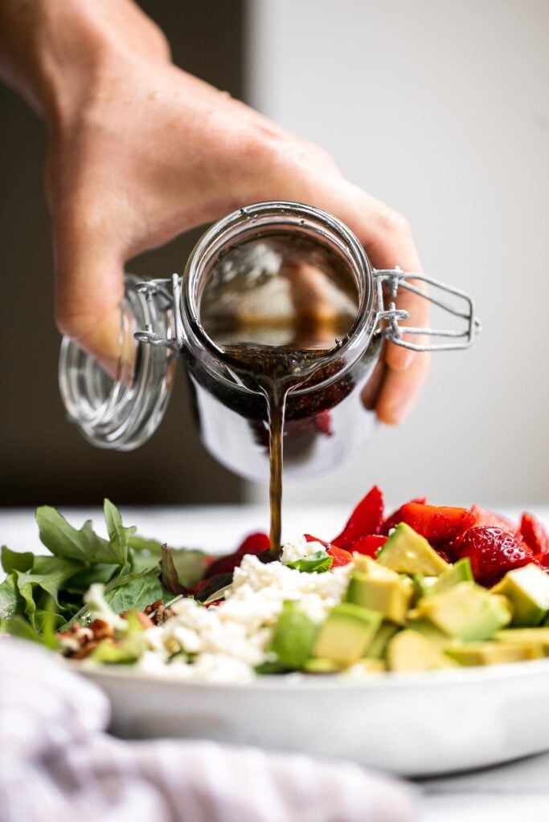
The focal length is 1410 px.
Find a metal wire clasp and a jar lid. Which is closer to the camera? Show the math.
Metal wire clasp: at (400, 315), depth ≈ 43.6 cm
Jar lid: at (131, 386), depth ≈ 51.1 cm
Comparison: 43.6 < 51.1
Closer: metal wire clasp
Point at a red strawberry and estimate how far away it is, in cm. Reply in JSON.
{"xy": [436, 521], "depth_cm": 42.6}
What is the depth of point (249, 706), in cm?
31.4
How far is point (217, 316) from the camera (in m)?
0.510
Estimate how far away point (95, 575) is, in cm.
46.1
